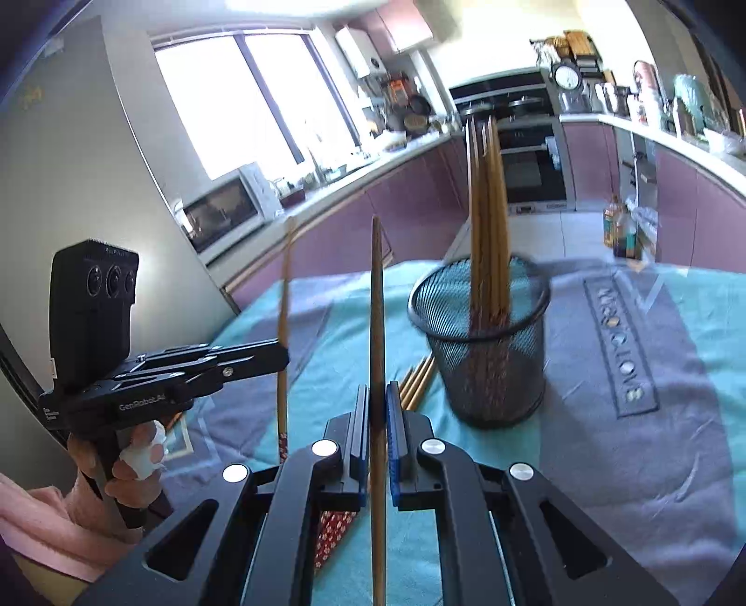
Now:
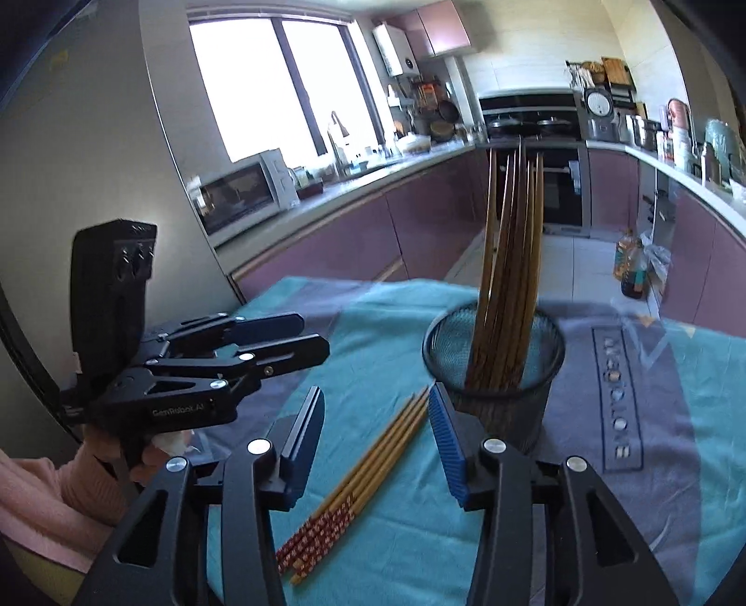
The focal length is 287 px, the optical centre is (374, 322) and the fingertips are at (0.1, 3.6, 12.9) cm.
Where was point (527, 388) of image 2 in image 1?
[516, 326]
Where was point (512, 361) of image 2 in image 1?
[497, 306]
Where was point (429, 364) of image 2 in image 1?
[420, 316]
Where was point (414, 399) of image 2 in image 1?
[413, 372]
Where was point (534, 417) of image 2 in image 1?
[533, 369]
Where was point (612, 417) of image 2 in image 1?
[618, 362]
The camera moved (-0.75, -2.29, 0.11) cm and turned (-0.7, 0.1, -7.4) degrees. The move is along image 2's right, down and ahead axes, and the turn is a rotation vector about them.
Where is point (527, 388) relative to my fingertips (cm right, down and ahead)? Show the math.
Same point in image 1: (516, 326)
Lens distortion: too large to triangulate
Depth ≈ 11.7 cm
Right of the camera ≈ 7.1 cm
Down from the camera ≈ 3.1 cm
From the fingertips = (right, down, depth) − fingertips = (7.1, 3.1, 11.7) − (0.1, 3.6, 12.9) = (7.0, -0.5, -1.2) cm
Is that point where the fingertips would close? no
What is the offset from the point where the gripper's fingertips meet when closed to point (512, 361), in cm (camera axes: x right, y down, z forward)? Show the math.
Same point in image 1: (497, 306)
Lens distortion: too large to triangulate
Depth ≈ 16.1 cm
Right of the camera ≈ 8.5 cm
Down from the camera ≈ 2.4 cm
From the fingertips = (right, down, depth) − fingertips = (8.5, 2.4, 16.1) − (0.1, 3.6, 12.9) = (8.4, -1.2, 3.2) cm
Is that point where the fingertips would close? no
